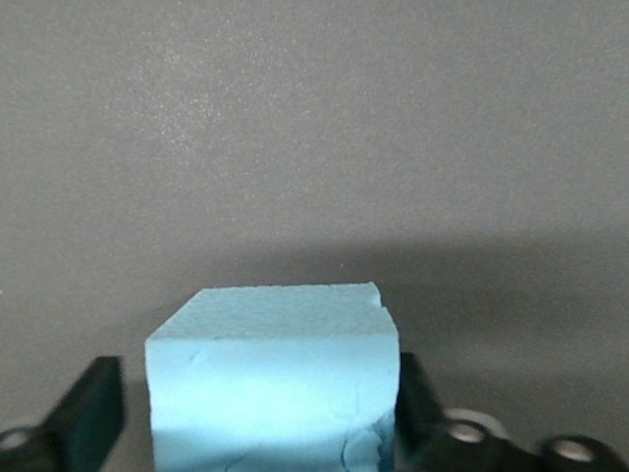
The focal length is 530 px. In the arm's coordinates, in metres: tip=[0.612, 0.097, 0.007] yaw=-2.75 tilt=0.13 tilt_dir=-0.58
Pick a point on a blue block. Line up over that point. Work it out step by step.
Blue block: at (275, 401)
Going straight down, the gripper lands at: (258, 395)
Error right in the image ≈ 0.011 m
Error up in the image ≈ 0.016 m
Image right, in the arm's axes = (cos(yaw), sin(yaw)) = (cos(-2.75), sin(-2.75)) = (-0.924, -0.382)
Image up, in the arm's axes = (-sin(yaw), cos(yaw)) = (0.382, -0.924)
Move = error right × image right + error up × image up = 0.011 × (-0.924, -0.382) + 0.016 × (0.382, -0.924) = (-0.004, -0.019) m
Target = tip + move = (0.612, 0.097) + (-0.004, -0.019) = (0.608, 0.078) m
Length of the move = √((-0.004)² + (-0.019)²) = 0.019 m
Already lined up (within 0.02 m)? 0.019 < 0.02, so yes
